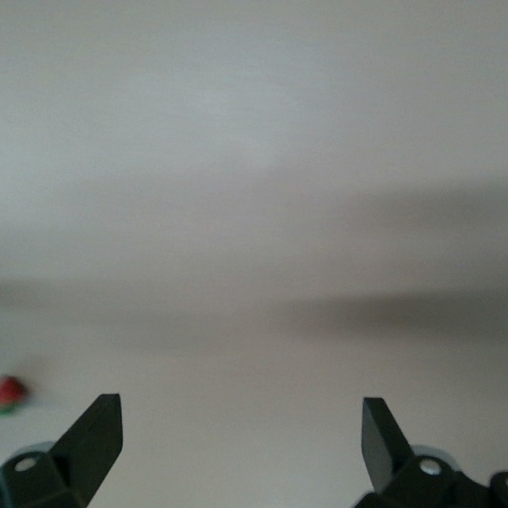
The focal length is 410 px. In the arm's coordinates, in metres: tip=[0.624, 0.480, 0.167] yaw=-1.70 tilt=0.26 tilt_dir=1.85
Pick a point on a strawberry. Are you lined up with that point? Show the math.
Strawberry: at (5, 394)
Where the gripper would land: (308, 286)
Gap right in the image ≈ -0.302 m
Gap up in the image ≈ -0.128 m
Image right, in the arm's axes = (cos(yaw), sin(yaw)) = (cos(-1.70), sin(-1.70)) = (-0.129, -0.992)
Image up, in the arm's axes = (-sin(yaw), cos(yaw)) = (0.992, -0.129)
Move = gap right · image right + gap up · image up = -0.302 · (-0.129, -0.992) + (-0.128) · (0.992, -0.129) = (-0.088, 0.316) m
Target = tip + move = (0.624, 0.480) + (-0.088, 0.316) = (0.536, 0.796) m
Distance to move = √((-0.088)² + 0.316²) = 0.328 m
Lined up (within 0.02 m)? 0.328 ≥ 0.02, so no
